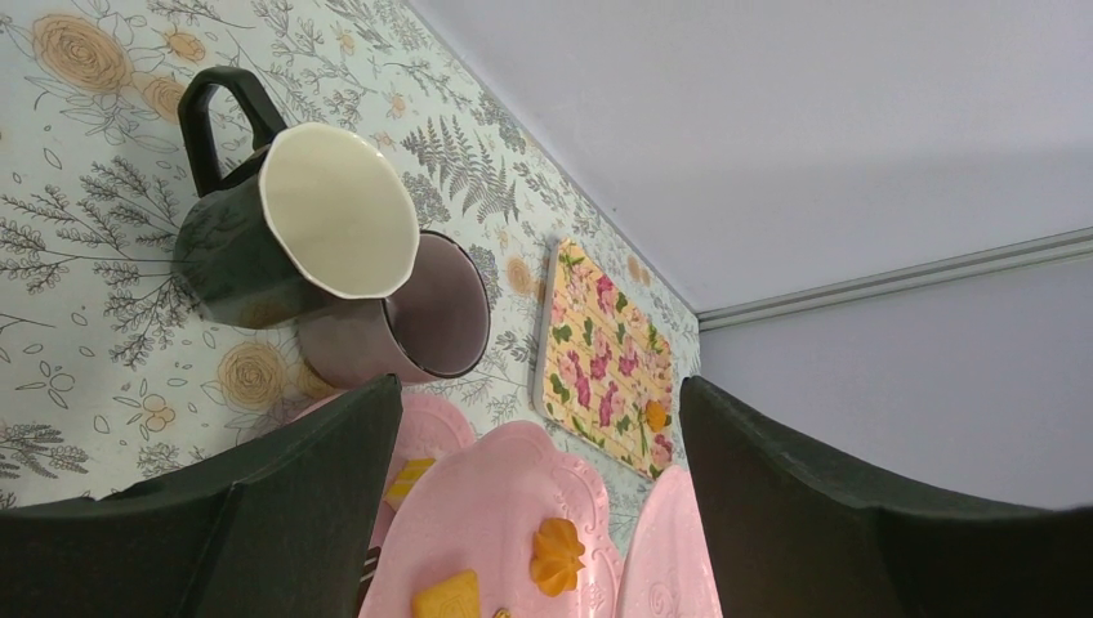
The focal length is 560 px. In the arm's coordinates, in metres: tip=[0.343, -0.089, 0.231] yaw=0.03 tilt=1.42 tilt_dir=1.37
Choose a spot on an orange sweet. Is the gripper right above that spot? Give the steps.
Orange sweet: pixel (560, 550)
Going straight down, the gripper lands at: (169, 462)
Offset right in the picture ≈ 0.168 m
Offset up in the picture ≈ -0.038 m
Picture right, in the arm's axes = (cos(yaw), sin(yaw)) = (cos(0.03), sin(0.03)) = (1.000, 0.030)
Picture up, in the arm's axes = (-sin(yaw), cos(yaw)) = (-0.030, 1.000)
Move = offset right · picture right + offset up · picture up = 0.168 · (1.000, 0.030) + (-0.038) · (-0.030, 1.000) = (0.169, -0.033) m
Goal = tip + move = (0.343, -0.089) + (0.169, -0.033) = (0.512, -0.122) m
Length of the move = √(0.169² + (-0.033)²) = 0.172 m
Lined up (within 0.02 m)? 0.172 ≥ 0.02, so no
